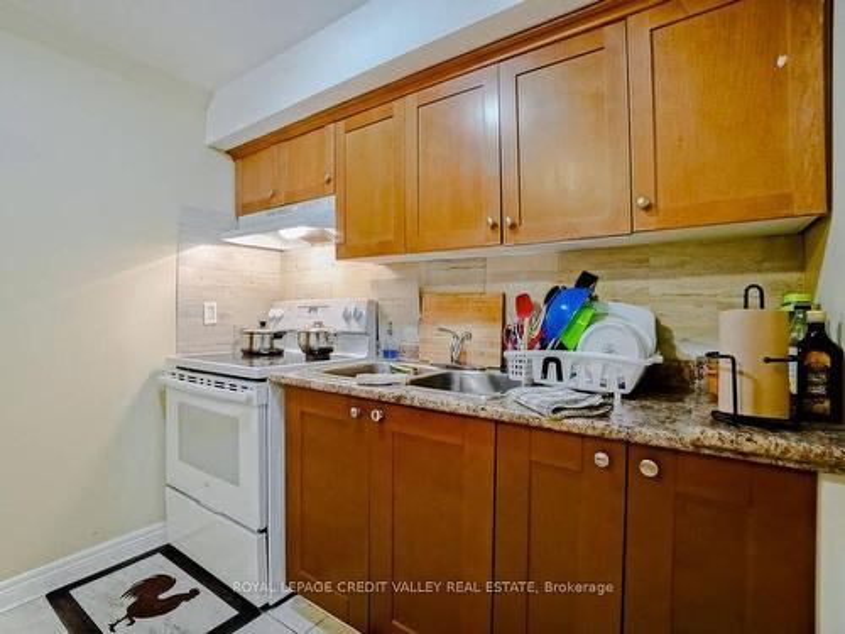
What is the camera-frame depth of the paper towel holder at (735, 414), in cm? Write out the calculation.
Edges: (711, 351), (787, 430)
Physical size parallel to the image plane ≈ 23.1 cm
Apparent size = √((787 - 711)² + (430 - 351)²) = 110 px
Focal length ≈ 430 px
Depth = focal length · physical size / apparent size = 430 · 23.1 / 110 = 90.3 cm
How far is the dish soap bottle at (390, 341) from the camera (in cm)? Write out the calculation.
Edges: (390, 321), (390, 360)
Physical size parallel to the image plane ≈ 19.5 cm
Apparent size = 360 - 321 = 39 px
Depth = focal length · physical size / apparent size = 430 · 19.5 / 39 = 215.0 cm
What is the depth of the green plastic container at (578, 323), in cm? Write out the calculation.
Edges: (593, 303), (564, 348)
Physical size parallel to the image plane ≈ 17.6 cm
Apparent size = √((593 - 564)² + (348 - 303)²) = 54 px
Depth = focal length · physical size / apparent size = 430 · 17.6 / 54 = 140.1 cm
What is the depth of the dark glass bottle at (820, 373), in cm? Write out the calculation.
Edges: (820, 309), (820, 422)
Physical size parallel to the image plane ≈ 24.4 cm
Apparent size = 422 - 309 = 113 px
Depth = focal length · physical size / apparent size = 430 · 24.4 / 113 = 92.8 cm
